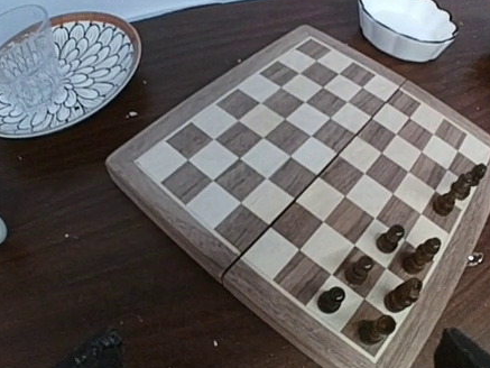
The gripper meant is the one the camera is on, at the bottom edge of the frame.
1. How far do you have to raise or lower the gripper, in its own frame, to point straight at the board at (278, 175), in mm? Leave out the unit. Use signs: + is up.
-52
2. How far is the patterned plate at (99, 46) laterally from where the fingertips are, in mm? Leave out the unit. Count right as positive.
-219
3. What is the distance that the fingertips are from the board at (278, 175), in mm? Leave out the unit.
217
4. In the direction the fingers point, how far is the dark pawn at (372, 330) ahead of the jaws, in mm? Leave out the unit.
91
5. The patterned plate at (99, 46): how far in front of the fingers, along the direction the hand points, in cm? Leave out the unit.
36.2
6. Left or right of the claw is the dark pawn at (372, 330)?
right
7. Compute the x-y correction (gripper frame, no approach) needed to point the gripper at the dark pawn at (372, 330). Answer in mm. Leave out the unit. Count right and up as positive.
59, -102
